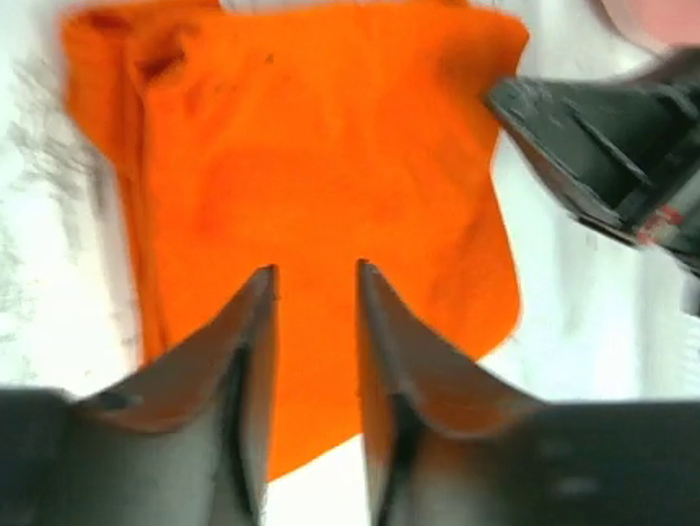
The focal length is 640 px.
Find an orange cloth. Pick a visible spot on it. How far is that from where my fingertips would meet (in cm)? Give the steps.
Where the fingertips would meet: at (314, 281), depth ≈ 14.9 cm
Orange cloth: at (315, 140), depth ≈ 25.9 cm
Ahead = object depth - fingertip depth = 25.9 - 14.9 = 11.0 cm
Right of the fingertips ≈ -0.1 cm
Down from the fingertips ≈ -4.3 cm
Distance = √(ahead² + right² + down²) = √(11.0² + (-0.1)² + (-4.3)²) = 11.8 cm
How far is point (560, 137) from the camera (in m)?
0.279
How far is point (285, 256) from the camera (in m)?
0.253
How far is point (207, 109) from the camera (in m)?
0.219
